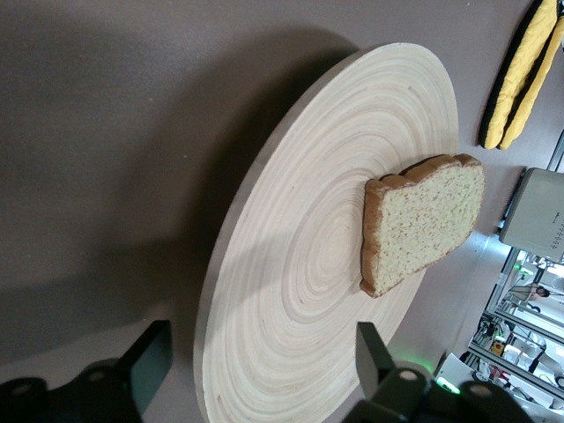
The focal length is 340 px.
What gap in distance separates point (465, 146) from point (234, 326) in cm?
45.4

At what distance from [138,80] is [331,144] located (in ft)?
0.376

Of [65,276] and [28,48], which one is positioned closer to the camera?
[28,48]

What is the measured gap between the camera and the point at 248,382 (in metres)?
0.224

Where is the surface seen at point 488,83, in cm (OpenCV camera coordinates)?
(28.7, -18.6, 47.7)

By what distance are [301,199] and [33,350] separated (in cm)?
15.2

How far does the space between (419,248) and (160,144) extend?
0.263m

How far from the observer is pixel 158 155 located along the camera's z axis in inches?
6.07

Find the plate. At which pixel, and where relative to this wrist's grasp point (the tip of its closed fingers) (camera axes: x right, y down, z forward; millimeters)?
(300, 291), offset (22, -5, 94)

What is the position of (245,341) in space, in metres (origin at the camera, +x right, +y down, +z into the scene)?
(-0.024, 0.078, 0.211)

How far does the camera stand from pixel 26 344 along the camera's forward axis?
139 millimetres

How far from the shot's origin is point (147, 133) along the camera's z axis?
0.147m

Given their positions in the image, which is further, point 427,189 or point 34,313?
point 427,189

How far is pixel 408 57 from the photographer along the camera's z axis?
0.680ft

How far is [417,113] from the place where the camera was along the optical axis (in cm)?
26.5

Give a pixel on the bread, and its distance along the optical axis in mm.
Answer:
[421, 219], 311 mm

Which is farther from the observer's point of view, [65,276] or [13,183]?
[65,276]

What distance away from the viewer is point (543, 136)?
1.083 meters

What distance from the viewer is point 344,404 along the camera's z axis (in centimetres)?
49.8
